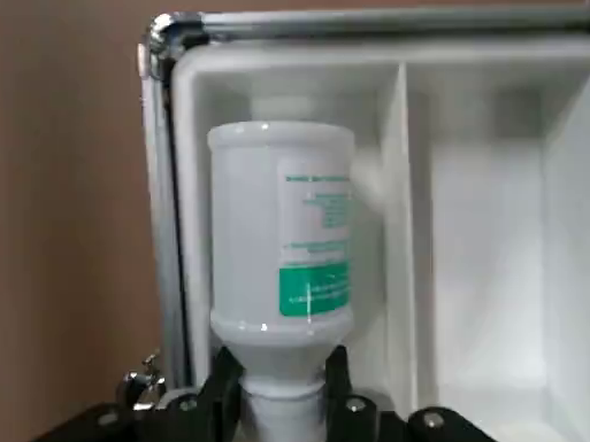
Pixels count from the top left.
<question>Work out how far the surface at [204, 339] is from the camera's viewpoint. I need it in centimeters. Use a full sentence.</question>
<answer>Seen from the camera, the surface at [204, 339] lies at a depth of 14 cm.</answer>
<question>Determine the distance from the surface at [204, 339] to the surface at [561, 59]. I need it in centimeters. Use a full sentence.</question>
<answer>The surface at [204, 339] and the surface at [561, 59] are 15 cm apart.</answer>
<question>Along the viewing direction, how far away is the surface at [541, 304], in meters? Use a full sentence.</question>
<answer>The camera is separated from the surface at [541, 304] by 0.18 m.</answer>
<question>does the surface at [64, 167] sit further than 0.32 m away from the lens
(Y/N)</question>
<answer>N</answer>
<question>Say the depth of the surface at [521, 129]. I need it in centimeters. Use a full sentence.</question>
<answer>The camera is separated from the surface at [521, 129] by 17 cm.</answer>
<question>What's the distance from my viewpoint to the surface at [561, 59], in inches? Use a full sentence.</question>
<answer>Measured from the camera, the surface at [561, 59] is 6 in away.</answer>
